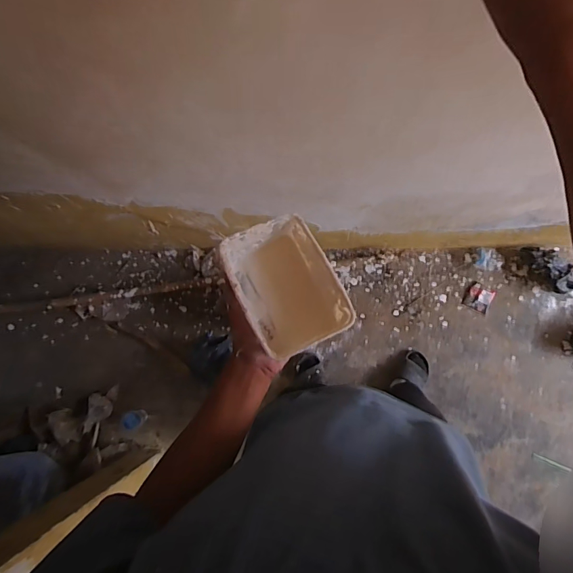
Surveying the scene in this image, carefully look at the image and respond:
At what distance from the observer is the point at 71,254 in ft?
4.806

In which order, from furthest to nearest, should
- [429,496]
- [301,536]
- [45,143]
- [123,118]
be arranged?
[45,143], [123,118], [429,496], [301,536]

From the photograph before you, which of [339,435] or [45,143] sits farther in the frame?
[45,143]

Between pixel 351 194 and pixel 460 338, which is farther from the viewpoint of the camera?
pixel 460 338

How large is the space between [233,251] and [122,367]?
42.23 inches

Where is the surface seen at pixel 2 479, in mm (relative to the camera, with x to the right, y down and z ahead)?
(-830, 565, 1166)

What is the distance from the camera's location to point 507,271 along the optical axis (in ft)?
4.469

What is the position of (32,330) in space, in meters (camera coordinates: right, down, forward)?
(-0.907, 0.158, 1.423)

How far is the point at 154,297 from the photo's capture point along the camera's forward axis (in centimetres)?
142.4

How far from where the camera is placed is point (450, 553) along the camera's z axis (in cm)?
23.9

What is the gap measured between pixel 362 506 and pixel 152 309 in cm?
125.2

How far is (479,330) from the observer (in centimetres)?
137.2

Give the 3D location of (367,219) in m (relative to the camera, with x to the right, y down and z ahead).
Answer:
(0.224, -0.185, 1.106)

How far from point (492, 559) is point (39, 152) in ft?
2.966

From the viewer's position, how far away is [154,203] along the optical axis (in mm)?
982

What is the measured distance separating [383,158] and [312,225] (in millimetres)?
452

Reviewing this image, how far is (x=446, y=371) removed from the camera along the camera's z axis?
137.3 cm

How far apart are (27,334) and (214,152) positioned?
117.9cm

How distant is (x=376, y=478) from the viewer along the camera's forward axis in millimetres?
339

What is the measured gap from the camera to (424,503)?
0.296m

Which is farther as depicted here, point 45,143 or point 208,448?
point 45,143

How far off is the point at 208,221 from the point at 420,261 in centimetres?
76.3

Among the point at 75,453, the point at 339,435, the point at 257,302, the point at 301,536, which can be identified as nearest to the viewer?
the point at 301,536
